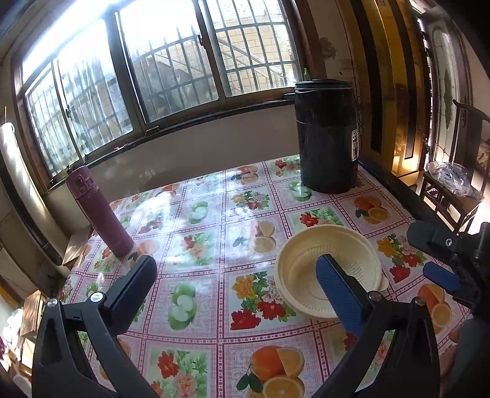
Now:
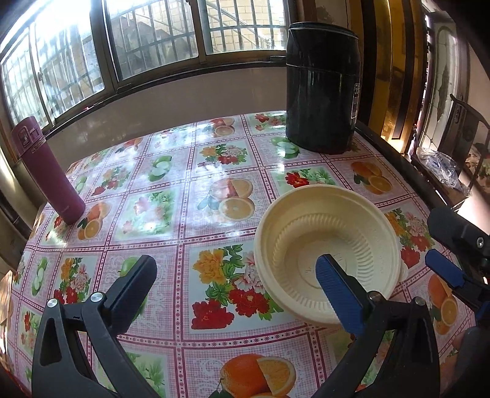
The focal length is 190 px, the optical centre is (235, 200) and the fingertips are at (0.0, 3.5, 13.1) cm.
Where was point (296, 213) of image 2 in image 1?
[305, 246]
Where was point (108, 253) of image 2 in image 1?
[161, 280]
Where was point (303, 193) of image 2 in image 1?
[311, 231]
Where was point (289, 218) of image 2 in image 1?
[300, 250]
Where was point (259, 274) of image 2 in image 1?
[278, 290]
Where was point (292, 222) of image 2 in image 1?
[303, 253]
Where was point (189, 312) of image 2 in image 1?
[228, 318]
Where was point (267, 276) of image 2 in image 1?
[283, 290]
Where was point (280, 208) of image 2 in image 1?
[293, 242]
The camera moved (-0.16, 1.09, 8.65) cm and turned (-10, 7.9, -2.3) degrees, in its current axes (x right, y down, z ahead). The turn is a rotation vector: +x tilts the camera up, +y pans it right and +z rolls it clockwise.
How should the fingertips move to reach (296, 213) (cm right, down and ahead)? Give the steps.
Match in image 1: (305, 246)
Lens distortion: too large to triangulate
Estimated depth ≈ 19.6 cm
Right of the camera ≈ 6.5 cm
Down from the camera ≈ 1.4 cm
Offset = (right, down, depth) − fingertips = (6.5, 1.4, 19.6) − (0.0, 3.5, 13.1) = (6.5, -2.1, 6.5) cm
Between the fingers? no
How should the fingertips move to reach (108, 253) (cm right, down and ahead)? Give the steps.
Match in image 1: (161, 280)
Lens distortion: too large to triangulate
Estimated depth ≈ 21.8 cm
Right of the camera ≈ -18.1 cm
Down from the camera ≈ 7.5 cm
Offset = (right, down, depth) − fingertips = (-18.1, 7.5, 21.8) − (0.0, 3.5, 13.1) = (-18.1, 4.0, 8.7) cm
Between the fingers? no
